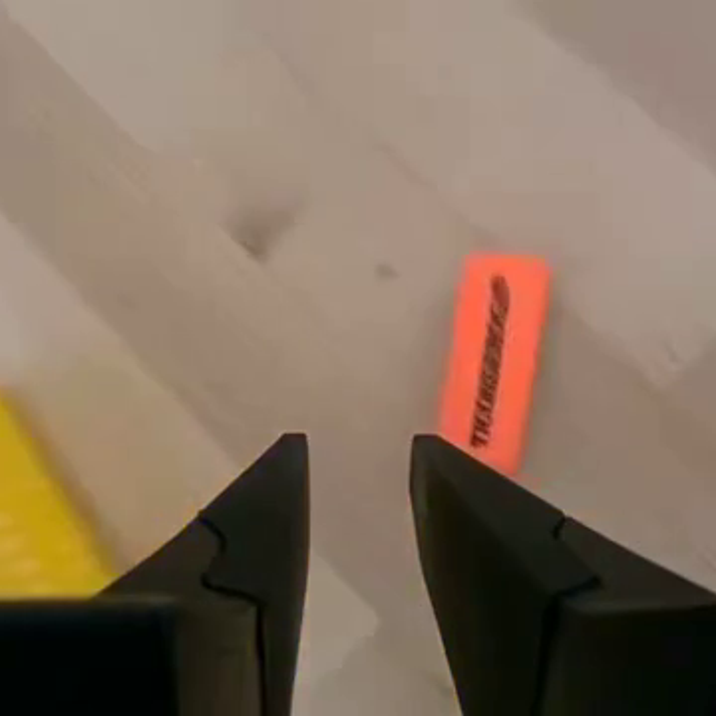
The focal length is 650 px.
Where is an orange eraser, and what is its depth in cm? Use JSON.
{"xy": [502, 295], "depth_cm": 16.0}
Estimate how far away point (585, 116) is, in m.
0.16
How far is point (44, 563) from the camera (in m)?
0.17
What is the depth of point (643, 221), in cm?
15.8
